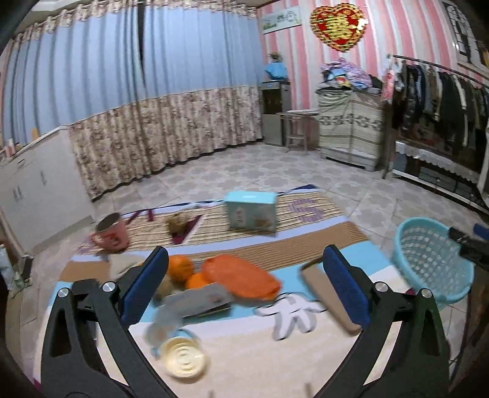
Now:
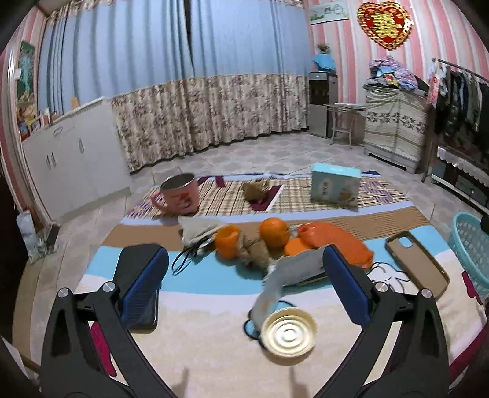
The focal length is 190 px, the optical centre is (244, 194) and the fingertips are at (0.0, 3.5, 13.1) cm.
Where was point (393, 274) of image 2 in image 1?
[304, 305]
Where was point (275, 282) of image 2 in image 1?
[170, 314]
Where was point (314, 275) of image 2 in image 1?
[210, 307]
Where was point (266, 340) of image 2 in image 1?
[166, 362]
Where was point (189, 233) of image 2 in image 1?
[115, 270]
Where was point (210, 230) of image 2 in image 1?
[130, 266]
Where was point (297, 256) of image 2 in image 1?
[185, 292]
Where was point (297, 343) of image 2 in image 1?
[190, 366]
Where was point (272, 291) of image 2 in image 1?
[167, 322]
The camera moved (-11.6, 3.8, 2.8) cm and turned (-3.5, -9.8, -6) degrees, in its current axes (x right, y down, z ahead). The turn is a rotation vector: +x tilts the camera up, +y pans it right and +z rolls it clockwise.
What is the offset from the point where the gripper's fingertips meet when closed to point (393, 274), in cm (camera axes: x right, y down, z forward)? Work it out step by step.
Match in image 1: (304, 305)
Lens distortion: too large to triangulate
Depth ≈ 20.0 cm
Right of the camera ≈ 22.7 cm
Down from the camera ≈ 12.1 cm
From the fingertips = (right, down, depth) − fingertips = (22.7, 12.1, 20.0) − (0.0, 3.5, 13.1) = (22.7, 8.6, 6.9) cm
Between the fingers? no
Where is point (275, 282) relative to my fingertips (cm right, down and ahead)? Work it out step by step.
Match in image 1: (170, 314)
Lens distortion: too large to triangulate
Depth ≈ 20.1 cm
Right of the camera ≈ 3.6 cm
Down from the camera ≈ 10.2 cm
From the fingertips = (right, down, depth) − fingertips = (3.6, 10.2, 20.1) − (0.0, 3.5, 13.1) = (3.6, 6.7, 7.0) cm
Between the fingers? no
